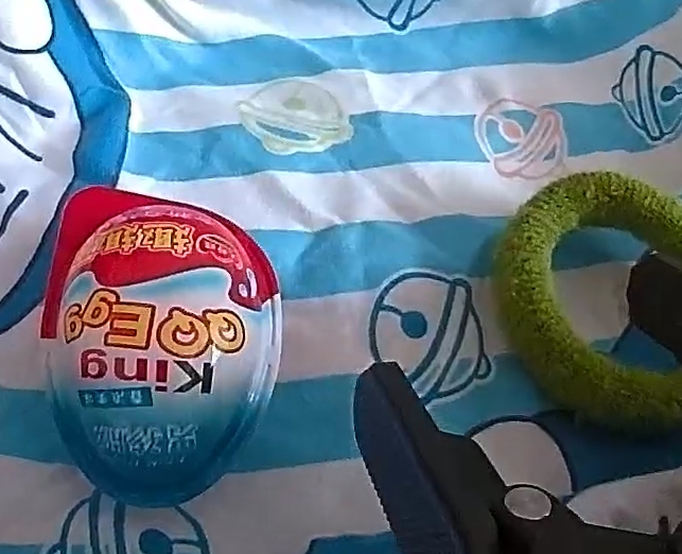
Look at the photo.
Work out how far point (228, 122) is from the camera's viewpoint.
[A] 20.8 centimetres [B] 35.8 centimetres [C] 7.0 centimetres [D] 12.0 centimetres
[A]
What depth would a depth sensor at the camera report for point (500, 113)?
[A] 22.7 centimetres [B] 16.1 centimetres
[A]
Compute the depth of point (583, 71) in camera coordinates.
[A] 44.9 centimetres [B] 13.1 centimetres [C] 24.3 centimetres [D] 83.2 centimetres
[C]
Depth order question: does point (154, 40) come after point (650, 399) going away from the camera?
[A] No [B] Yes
[B]
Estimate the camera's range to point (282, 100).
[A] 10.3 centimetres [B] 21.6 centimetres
[B]
